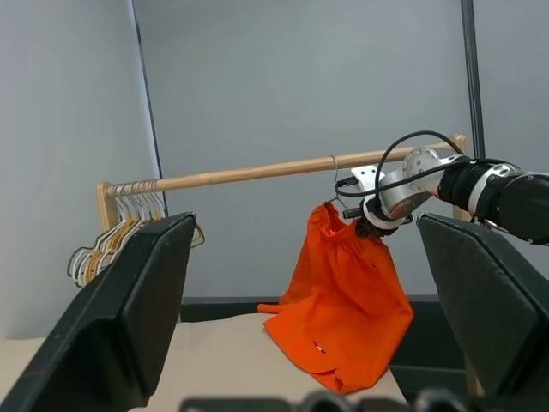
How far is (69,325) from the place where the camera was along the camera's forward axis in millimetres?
61

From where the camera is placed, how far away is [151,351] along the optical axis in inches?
2.82

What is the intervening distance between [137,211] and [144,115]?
31.56 inches

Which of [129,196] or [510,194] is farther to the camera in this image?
[129,196]

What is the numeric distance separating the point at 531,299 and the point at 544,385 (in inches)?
0.60

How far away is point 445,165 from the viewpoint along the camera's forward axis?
39.2cm

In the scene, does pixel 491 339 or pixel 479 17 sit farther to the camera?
pixel 479 17

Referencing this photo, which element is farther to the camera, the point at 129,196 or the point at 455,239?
the point at 129,196

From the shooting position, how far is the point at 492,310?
0.071m

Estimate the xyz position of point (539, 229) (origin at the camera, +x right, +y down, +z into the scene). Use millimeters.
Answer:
(235, 21, 294)

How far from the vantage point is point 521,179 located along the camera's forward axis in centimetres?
30.9

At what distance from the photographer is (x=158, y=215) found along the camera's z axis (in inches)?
29.95

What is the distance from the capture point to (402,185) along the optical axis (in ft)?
1.504

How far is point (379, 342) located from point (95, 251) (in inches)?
22.05

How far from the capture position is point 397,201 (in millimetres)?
462

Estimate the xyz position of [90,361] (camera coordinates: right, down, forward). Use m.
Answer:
(-0.034, 0.029, 0.062)

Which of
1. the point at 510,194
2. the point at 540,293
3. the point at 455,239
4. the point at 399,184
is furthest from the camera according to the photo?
the point at 399,184

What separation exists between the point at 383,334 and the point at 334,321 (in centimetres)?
8.9

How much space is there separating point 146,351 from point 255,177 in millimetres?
622

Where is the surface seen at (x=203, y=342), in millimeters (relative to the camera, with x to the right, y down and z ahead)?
(-129, 253, 620)

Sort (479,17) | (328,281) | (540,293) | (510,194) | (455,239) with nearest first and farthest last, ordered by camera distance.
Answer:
(540,293), (455,239), (510,194), (328,281), (479,17)

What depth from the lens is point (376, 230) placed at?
0.543m
